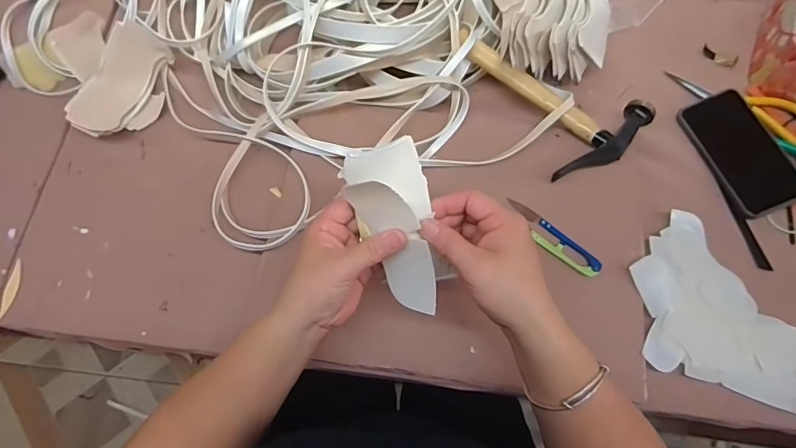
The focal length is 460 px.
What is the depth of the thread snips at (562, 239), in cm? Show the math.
Edge pixels: (507, 200), (600, 271)
Real span: about 12.7 cm
Span in pixels = sqrt((600 - 507)^2 + (271 - 200)^2) = 117 px
Distance from the camera = focal length * real span / span in pixels = 460 * 12.7 / 117 = 49.9 cm
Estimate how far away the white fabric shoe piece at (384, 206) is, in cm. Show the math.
Edge pixels: (373, 149), (427, 314)
Real span: about 13.6 cm
Span in pixels = sqrt((427 - 373)^2 + (314 - 149)^2) = 174 px
Distance from the camera = focal length * real span / span in pixels = 460 * 13.6 / 174 = 36.0 cm
